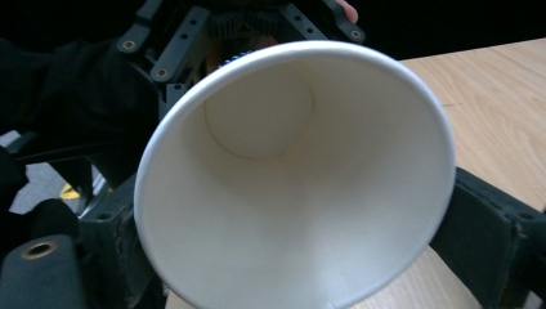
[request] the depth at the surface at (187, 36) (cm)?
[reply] Roughly 14.0cm.
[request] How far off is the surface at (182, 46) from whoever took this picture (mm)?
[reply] Looks like 135mm.
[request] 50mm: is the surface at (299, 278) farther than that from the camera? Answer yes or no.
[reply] Yes
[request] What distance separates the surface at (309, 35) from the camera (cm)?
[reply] It's roughly 14.3cm from the lens.
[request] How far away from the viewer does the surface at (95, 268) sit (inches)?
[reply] 2.4in or so.
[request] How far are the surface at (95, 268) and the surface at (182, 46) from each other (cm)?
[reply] Straight line: 10.8cm.
